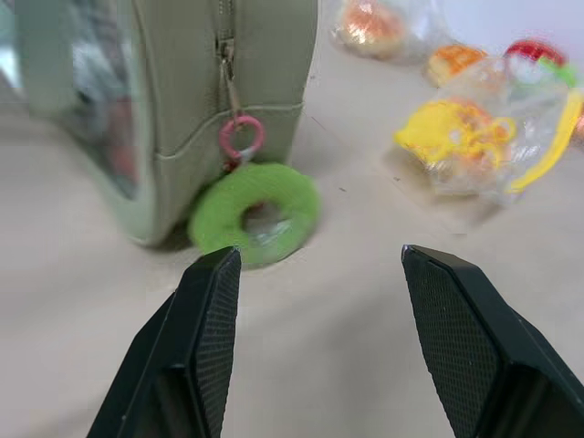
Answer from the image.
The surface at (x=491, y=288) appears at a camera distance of 71 mm.
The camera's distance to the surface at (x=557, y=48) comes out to 470 mm.
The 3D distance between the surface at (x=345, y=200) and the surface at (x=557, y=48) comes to 428 mm.
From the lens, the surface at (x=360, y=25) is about 442 mm away.
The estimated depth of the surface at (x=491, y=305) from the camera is 68 mm.
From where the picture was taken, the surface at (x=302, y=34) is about 160 mm away.
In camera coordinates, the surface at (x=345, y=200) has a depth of 267 mm.
